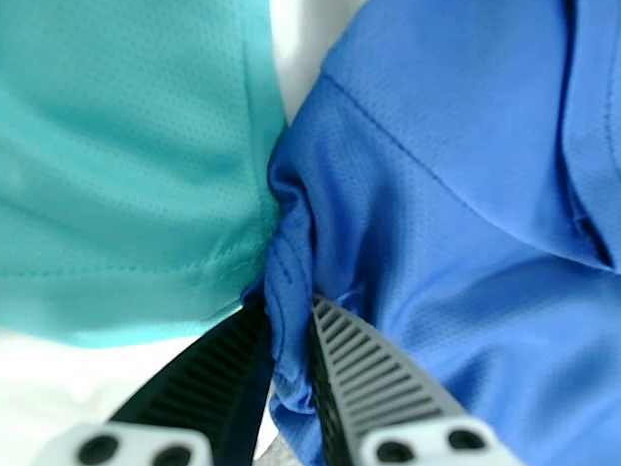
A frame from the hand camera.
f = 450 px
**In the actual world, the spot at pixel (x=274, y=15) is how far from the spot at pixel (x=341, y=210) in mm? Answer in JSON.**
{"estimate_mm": 48}

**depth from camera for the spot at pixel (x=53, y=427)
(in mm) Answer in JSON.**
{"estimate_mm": 122}

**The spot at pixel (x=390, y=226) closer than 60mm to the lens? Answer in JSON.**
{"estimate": false}

